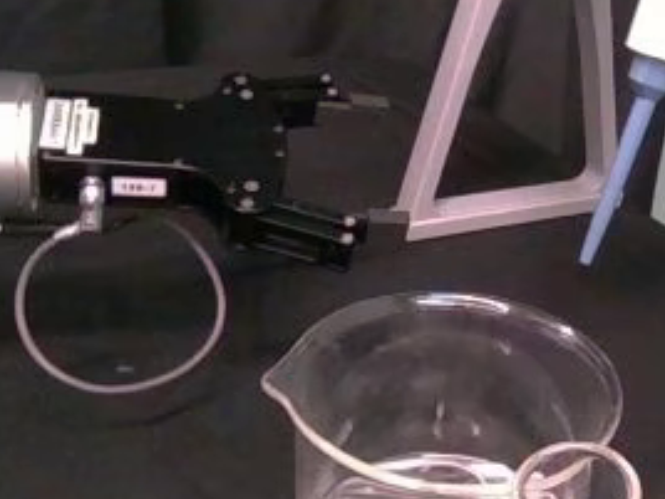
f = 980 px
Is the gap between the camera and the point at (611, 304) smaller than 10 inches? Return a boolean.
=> False
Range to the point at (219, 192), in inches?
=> I'd say 16.1 inches.
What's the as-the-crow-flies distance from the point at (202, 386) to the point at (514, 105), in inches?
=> Approximately 23.0 inches.
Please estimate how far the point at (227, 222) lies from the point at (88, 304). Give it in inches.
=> 5.3 inches or so.
